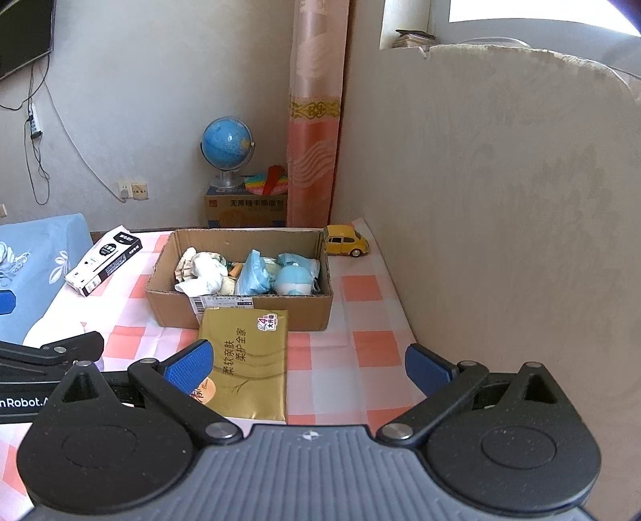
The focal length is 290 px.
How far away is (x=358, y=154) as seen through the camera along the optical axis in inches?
26.09

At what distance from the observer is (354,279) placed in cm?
46.2

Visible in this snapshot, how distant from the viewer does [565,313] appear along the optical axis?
0.15 metres

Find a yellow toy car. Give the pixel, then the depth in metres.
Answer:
(347, 241), 0.497 metres

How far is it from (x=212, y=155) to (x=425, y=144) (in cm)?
89.6

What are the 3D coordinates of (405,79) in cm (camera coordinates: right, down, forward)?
(14.8, -30.4, 37.5)

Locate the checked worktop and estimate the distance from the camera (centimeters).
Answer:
(361, 353), 35.4 centimeters

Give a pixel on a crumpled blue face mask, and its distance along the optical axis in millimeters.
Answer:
(252, 277), 366 millimeters

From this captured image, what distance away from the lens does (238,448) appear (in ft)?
0.17

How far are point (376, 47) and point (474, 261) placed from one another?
0.50 m

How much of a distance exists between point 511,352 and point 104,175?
5.317 ft

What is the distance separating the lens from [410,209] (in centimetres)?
40.4

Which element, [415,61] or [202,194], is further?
[202,194]

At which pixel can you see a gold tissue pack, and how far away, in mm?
[248, 361], 268 mm

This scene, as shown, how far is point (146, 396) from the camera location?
70 mm

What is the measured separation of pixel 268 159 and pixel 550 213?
1.24m

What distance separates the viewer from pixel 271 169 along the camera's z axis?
4.066ft

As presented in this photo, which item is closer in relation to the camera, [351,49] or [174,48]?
[351,49]

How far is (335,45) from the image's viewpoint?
0.65m

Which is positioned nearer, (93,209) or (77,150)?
(77,150)

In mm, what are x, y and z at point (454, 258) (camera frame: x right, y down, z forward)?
(156, -18, 296)

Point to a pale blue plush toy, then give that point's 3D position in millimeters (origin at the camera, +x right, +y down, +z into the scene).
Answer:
[295,281], at (-18, 7, 350)

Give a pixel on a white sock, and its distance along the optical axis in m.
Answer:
[206, 271], 0.344 m
